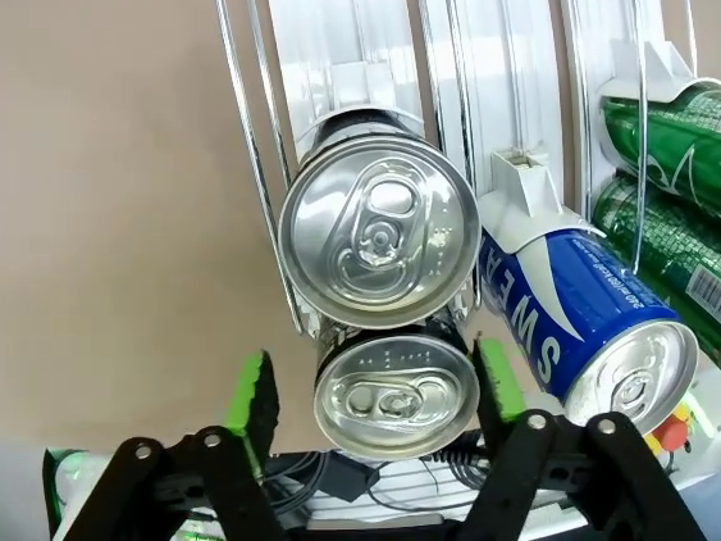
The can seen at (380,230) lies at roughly 114 millimetres from the camera.
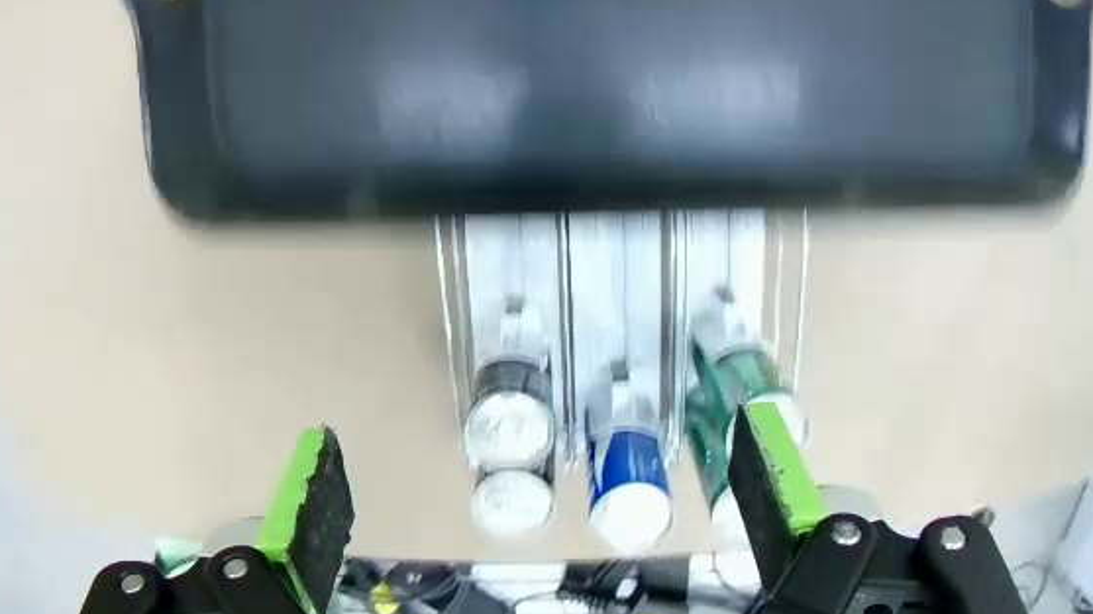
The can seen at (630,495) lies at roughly 389 millimetres from the camera.
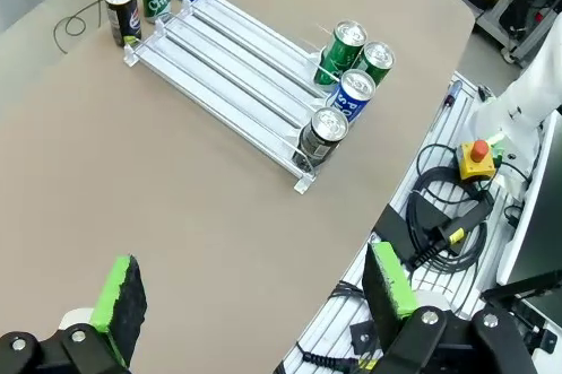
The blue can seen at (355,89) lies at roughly 539 millimetres from the camera.
